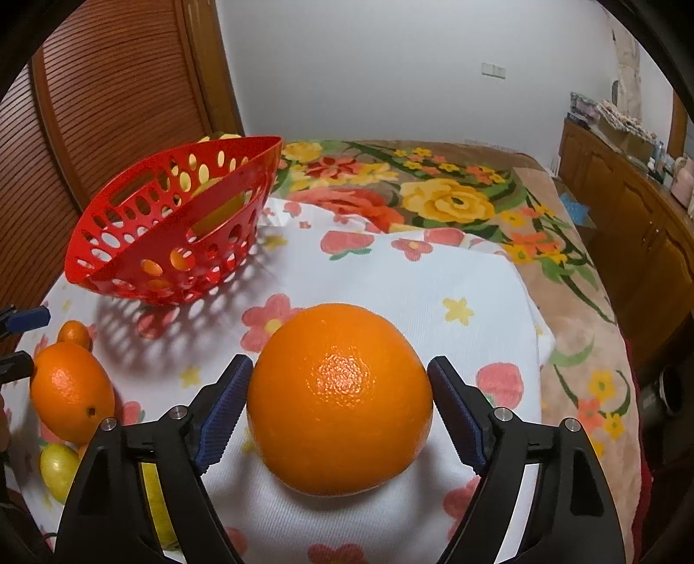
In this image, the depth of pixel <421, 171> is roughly 91.0 centimeters.
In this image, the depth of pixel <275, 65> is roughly 143.3 centimeters.
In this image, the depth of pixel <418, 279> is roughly 20.3 centimeters.
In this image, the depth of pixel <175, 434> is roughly 5.9 centimeters.
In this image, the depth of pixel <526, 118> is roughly 124.3 centimeters.
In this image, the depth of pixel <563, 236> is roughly 60.5 centimeters.
